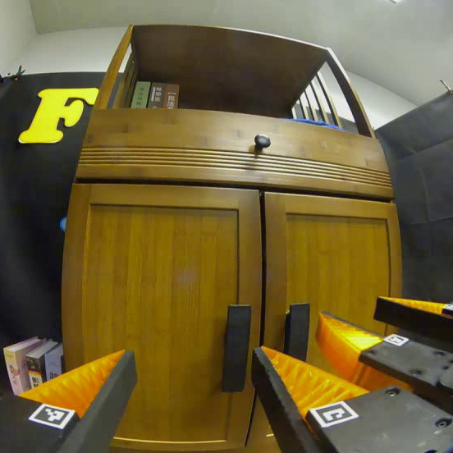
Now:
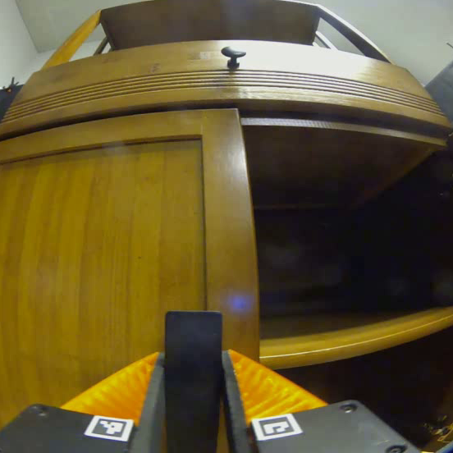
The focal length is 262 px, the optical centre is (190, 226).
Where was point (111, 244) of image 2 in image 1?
[188, 271]
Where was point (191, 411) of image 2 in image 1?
[235, 350]
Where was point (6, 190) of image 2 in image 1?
[103, 228]
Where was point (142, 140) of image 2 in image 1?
[203, 208]
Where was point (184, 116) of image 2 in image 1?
[227, 192]
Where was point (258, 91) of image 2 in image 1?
[274, 176]
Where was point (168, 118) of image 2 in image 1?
[219, 193]
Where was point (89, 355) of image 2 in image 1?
[175, 329]
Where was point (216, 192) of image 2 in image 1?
[244, 245]
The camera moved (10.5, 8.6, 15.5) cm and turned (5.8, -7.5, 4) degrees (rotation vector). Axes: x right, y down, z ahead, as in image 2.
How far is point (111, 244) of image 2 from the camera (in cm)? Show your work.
In image 1: (188, 271)
Lens distortion: too large to triangulate
Depth ~ 18.0 cm
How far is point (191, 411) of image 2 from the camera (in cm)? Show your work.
In image 1: (235, 350)
Lens distortion: too large to triangulate
Depth ~ 10.7 cm
